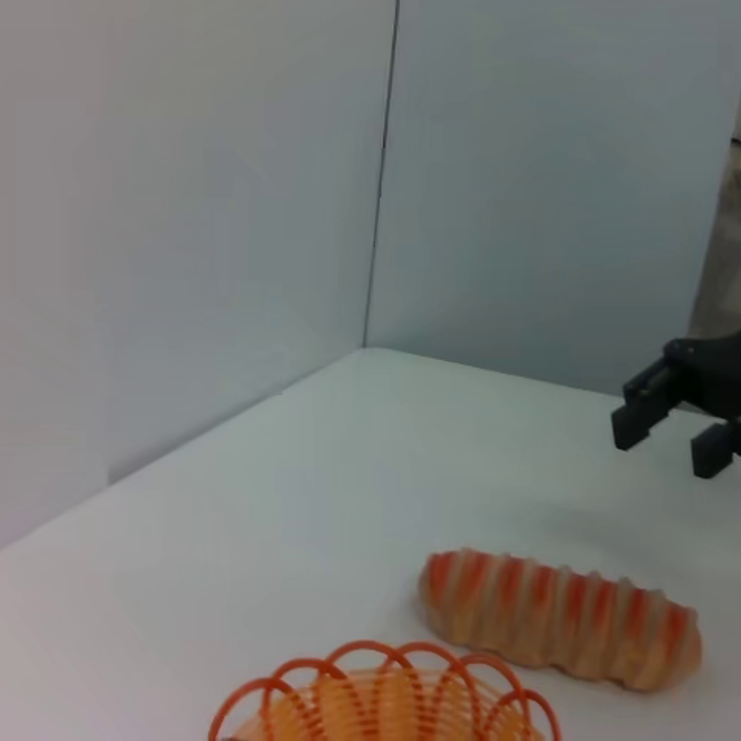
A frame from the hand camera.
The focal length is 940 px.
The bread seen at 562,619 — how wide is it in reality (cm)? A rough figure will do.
Approximately 5 cm.
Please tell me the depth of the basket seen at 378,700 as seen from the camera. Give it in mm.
Approximately 385 mm.
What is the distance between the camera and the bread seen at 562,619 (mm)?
Approximately 453 mm.
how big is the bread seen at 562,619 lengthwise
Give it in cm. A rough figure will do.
Approximately 14 cm.
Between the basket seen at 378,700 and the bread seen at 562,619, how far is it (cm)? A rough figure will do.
Approximately 11 cm.
